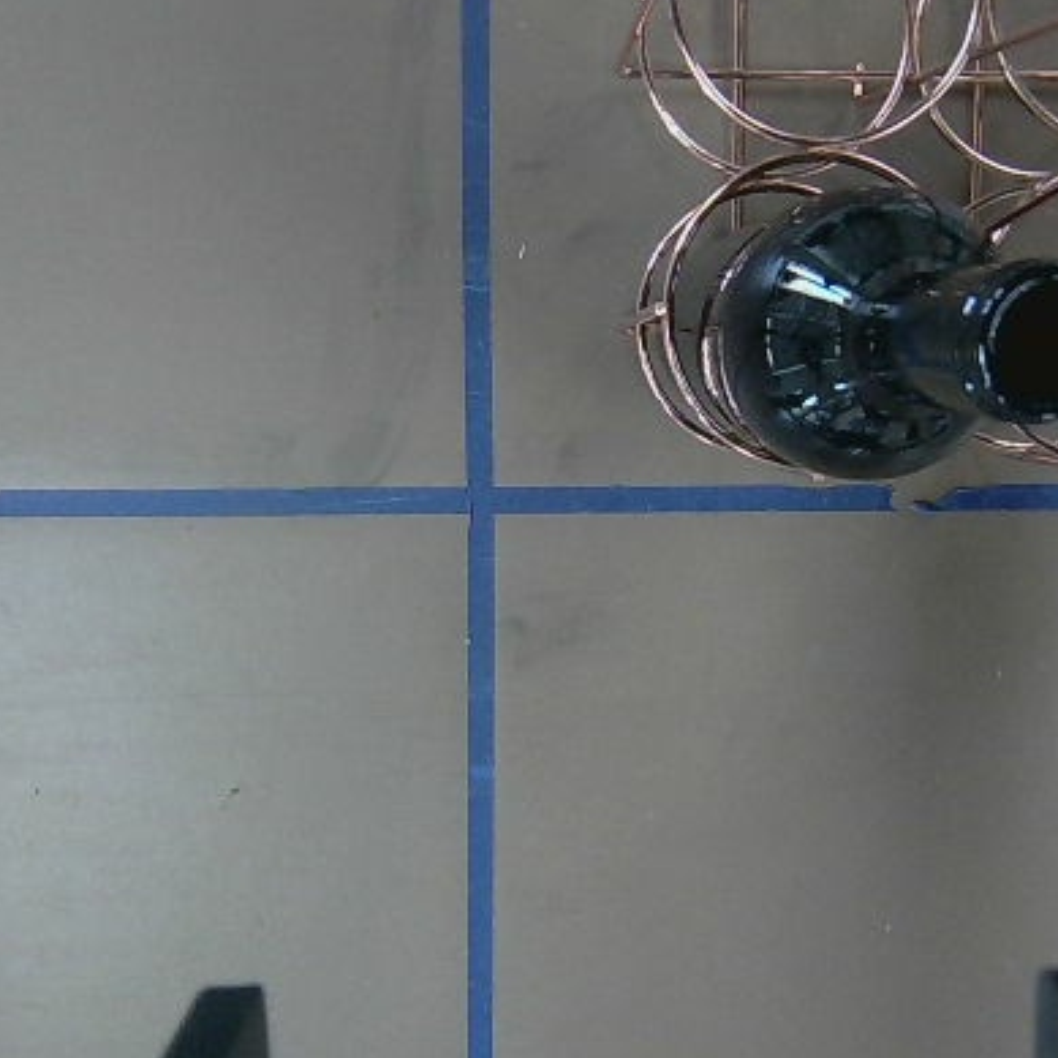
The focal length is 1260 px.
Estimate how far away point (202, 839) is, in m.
0.476
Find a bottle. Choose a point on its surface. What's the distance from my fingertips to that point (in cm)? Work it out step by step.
Where the fingertips would meet: at (645, 1005), depth: about 16.0 cm
Bottle: at (866, 325), depth: about 28.0 cm
Forward = object depth - fingertip depth = 28.0 - 16.0 = 12.0 cm
Right of the fingertips: about 5.7 cm
Down from the fingertips: about -10.6 cm
Straight-line distance = sqrt(forward^2 + right^2 + down^2) = sqrt(12.0^2 + 5.7^2 + (-10.6)^2) = 17.0 cm
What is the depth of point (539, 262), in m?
0.454
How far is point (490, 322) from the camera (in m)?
0.456
